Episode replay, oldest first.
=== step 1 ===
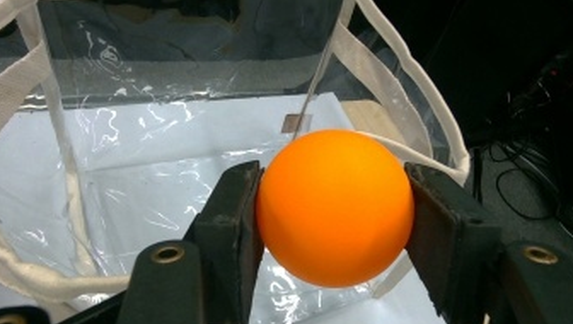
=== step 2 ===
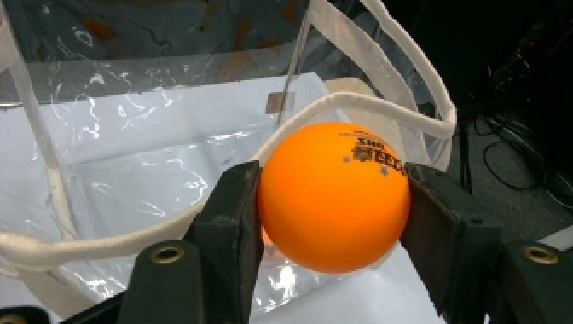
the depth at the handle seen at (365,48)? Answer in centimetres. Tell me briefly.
Approximately 29.1 centimetres.
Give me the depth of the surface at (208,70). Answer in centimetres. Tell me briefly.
It's 37.2 centimetres away.
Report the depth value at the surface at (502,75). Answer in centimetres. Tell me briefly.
Roughly 163.3 centimetres from the viewpoint.
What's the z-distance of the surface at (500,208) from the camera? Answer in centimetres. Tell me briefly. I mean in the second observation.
137.1 centimetres or so.
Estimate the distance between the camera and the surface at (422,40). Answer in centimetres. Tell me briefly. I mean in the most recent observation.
Its depth is about 138.2 centimetres.
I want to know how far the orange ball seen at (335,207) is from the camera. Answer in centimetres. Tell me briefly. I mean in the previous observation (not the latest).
I'd say 7.7 centimetres.
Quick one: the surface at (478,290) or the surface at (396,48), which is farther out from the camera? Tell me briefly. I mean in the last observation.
Farther: the surface at (396,48)
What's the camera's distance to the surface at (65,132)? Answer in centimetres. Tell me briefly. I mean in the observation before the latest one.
Around 30.3 centimetres.
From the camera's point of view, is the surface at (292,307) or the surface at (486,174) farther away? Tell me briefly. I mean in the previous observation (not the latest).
The surface at (486,174), I'd say.
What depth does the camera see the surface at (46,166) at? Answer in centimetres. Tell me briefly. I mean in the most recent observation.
I'd estimate 34.7 centimetres.
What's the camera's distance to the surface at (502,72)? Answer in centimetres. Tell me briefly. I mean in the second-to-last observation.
Around 136.5 centimetres.
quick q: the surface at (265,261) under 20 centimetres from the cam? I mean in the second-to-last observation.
No
